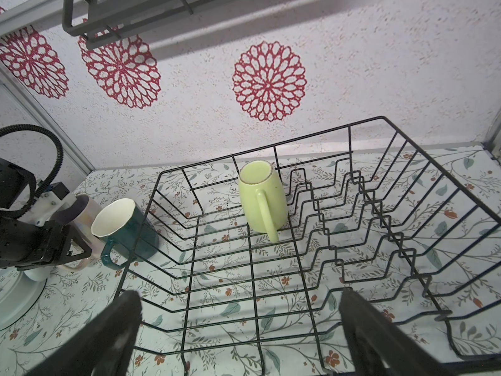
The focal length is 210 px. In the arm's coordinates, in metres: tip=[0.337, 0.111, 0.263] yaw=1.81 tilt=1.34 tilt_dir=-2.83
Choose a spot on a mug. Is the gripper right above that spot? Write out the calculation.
Mug: pixel (259, 182)
Going straight down, the gripper lands: below the image
Gap right in the image ≈ -0.001 m
Gap up in the image ≈ 0.206 m
Image right, in the arm's axes = (cos(yaw), sin(yaw)) = (cos(1.81), sin(1.81)) = (-0.237, 0.972)
Image up, in the arm's axes = (-sin(yaw), cos(yaw)) = (-0.972, -0.237)
Move = gap right × image right + gap up × image up = -0.001 × (-0.237, 0.972) + 0.206 × (-0.972, -0.237) = (-0.200, -0.050) m
Target = tip + move = (0.337, 0.111) + (-0.200, -0.050) = (0.137, 0.061) m
Distance to move = √((-0.200)² + (-0.050)²) = 0.206 m
Lined up (within 0.02 m)? 0.206 ≥ 0.02, so no
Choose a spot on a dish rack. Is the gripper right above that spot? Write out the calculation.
Dish rack: pixel (367, 238)
Going straight down, the gripper lands: below the image
Gap right in the image ≈ 0.154 m
Gap up in the image ≈ 0.171 m
Image right, in the arm's axes = (cos(yaw), sin(yaw)) = (cos(1.81), sin(1.81)) = (-0.237, 0.972)
Image up, in the arm's axes = (-sin(yaw), cos(yaw)) = (-0.972, -0.237)
Move = gap right × image right + gap up × image up = 0.154 × (-0.237, 0.972) + 0.171 × (-0.972, -0.237) = (-0.203, 0.109) m
Target = tip + move = (0.337, 0.111) + (-0.203, 0.109) = (0.134, 0.220) m
Distance to move = √((-0.203)² + 0.109²) = 0.230 m
Lined up (within 0.02 m)? 0.230 ≥ 0.02, so no
